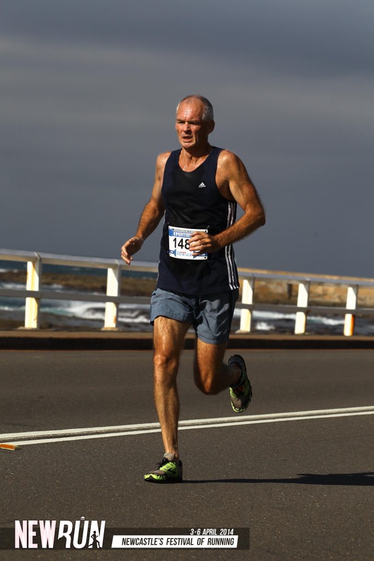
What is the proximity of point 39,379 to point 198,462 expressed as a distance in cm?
803

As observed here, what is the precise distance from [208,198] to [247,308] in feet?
76.1

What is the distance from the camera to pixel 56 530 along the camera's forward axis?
924 cm

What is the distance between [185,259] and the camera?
11867 mm

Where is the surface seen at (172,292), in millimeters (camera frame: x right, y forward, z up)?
(-88, 12047, -73)

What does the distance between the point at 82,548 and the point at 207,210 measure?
3457 mm

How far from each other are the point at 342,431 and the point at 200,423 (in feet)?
3.82

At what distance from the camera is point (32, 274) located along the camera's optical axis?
96.5 feet

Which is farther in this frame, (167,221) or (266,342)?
(266,342)

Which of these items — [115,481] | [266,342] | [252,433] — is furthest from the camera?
[266,342]

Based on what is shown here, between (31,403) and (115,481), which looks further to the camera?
(31,403)

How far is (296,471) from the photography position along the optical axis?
42.5 feet

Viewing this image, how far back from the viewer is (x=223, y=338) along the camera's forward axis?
12102 millimetres

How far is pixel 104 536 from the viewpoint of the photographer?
30.1 feet

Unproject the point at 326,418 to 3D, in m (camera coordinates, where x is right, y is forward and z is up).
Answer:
(1.24, 18.09, -1.23)

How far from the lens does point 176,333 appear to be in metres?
11.8

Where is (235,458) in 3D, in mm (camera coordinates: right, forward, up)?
(325, 13508, -1188)

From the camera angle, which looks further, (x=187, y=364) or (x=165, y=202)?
(x=187, y=364)

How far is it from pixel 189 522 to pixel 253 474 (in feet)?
8.97

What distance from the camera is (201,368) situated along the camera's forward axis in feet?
39.8

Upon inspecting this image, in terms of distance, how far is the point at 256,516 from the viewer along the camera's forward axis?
1029 cm

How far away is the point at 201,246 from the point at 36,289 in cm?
1807

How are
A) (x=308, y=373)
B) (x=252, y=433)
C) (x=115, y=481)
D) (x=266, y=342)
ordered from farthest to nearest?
(x=266, y=342)
(x=308, y=373)
(x=252, y=433)
(x=115, y=481)
